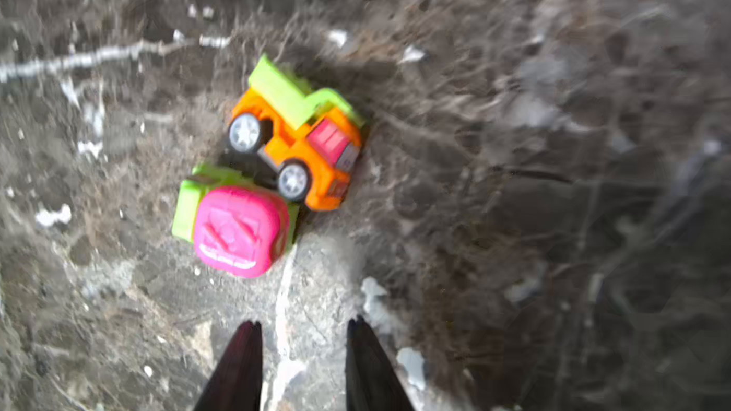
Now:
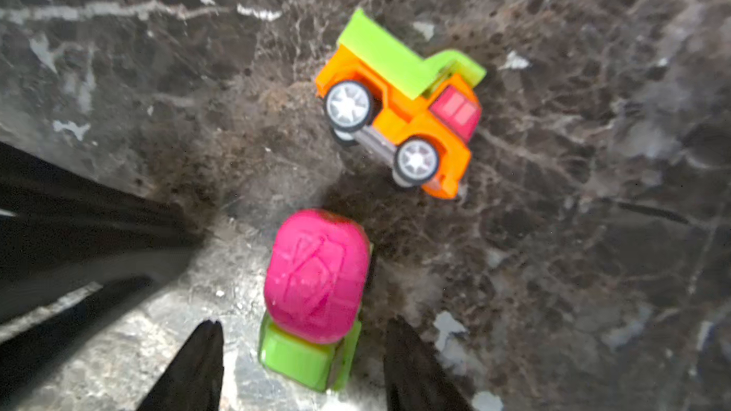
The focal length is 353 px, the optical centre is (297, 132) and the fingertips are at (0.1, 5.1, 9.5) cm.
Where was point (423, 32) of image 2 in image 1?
[338, 39]
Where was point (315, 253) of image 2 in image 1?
[231, 221]
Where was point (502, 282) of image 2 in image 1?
[414, 249]
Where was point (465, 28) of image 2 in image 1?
[370, 32]
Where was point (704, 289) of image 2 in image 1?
[592, 243]
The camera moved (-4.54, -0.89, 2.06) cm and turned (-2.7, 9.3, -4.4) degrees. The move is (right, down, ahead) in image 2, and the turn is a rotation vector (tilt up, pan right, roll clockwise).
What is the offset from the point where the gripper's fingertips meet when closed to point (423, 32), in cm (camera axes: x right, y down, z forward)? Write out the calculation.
Match in image 1: (338, 39)
Lens distortion: small
With the camera's turn undone = (338, 39) rotated by (2.7, -9.3, 4.4) degrees = (288, 23)
Parallax in x = 288 - 423 = -135 px
Pixels from centre = 288 - 297 = -9 px
Depth = (focal length * move right - pixels from centre * move ahead) / parallax = (353 * (-4.54) - (-9) * 2.06) / (-135) = (-1602.62 - (-18.54)) / (-135) = -1584.08 / (-135) = 11.7 cm
Right of the camera ≈ 4.2 cm
Down from the camera ≈ -3.1 cm
From the fingertips = (right, down, depth) - fingertips = (4.2, -3.1, 11.7) - (0.1, 5.1, 9.5) = (4.1, -8.2, 2.2) cm
Would the fingertips close on that exact spot? no
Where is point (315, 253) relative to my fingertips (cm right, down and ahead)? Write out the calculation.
Match in image 1: (231, 221)
Lens distortion: small
With the camera's turn undone = (231, 221) rotated by (2.7, -9.3, 4.4) degrees = (164, 199)
Parallax in x = 164 - 315 = -151 px
Pixels from centre = 164 - 297 = -133 px
Depth = (focal length * move right - pixels from centre * move ahead) / parallax = (353 * (-4.54) - (-133) * 2.06) / (-151) = (-1602.62 - (-273.98)) / (-151) = -1328.64 / (-151) = 8.8 cm
Right of the camera ≈ 0.4 cm
Down from the camera ≈ 2.8 cm
From the fingertips = (right, down, depth) - fingertips = (0.4, 2.8, 8.8) - (0.1, 5.1, 9.5) = (0.3, -2.3, -0.7) cm
Would the fingertips close on that exact spot? no
